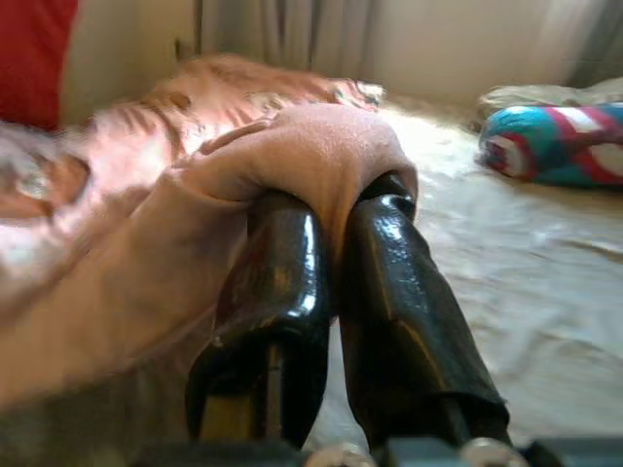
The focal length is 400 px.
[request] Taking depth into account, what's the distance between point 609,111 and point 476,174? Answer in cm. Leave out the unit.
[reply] 37.1
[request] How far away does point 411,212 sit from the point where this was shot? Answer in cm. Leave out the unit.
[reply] 7.5
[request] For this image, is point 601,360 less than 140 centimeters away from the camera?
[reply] Yep
